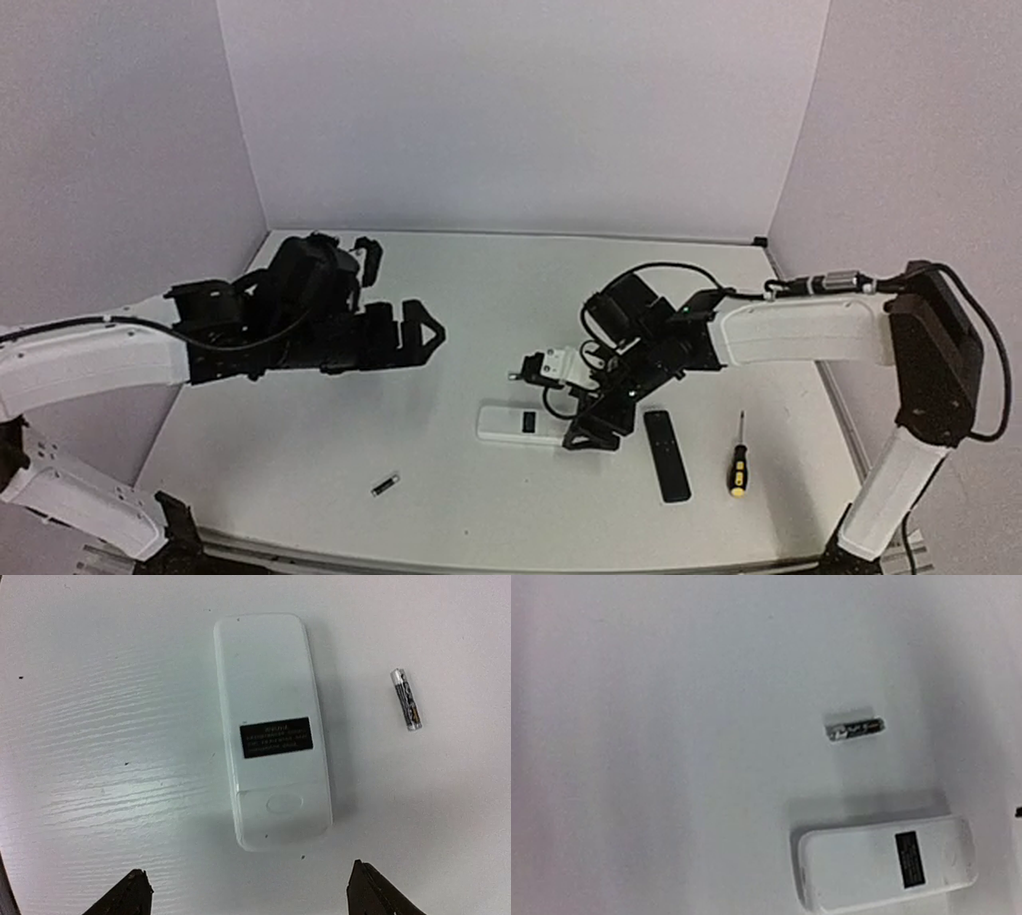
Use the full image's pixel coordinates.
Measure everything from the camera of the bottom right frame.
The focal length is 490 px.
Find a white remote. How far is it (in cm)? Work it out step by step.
Location: (887, 864)
Edges: (879, 823), (889, 902)
Apparent span = √((889 - 879)² + (902 - 823)²) = 80 px
Real span ≈ 5.3 cm
Depth = focal length × real span / apparent span = 490 × 5.3 / 80 = 32.5 cm
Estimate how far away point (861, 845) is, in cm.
30.8
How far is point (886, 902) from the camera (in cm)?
30.4
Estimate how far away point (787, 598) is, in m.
0.369
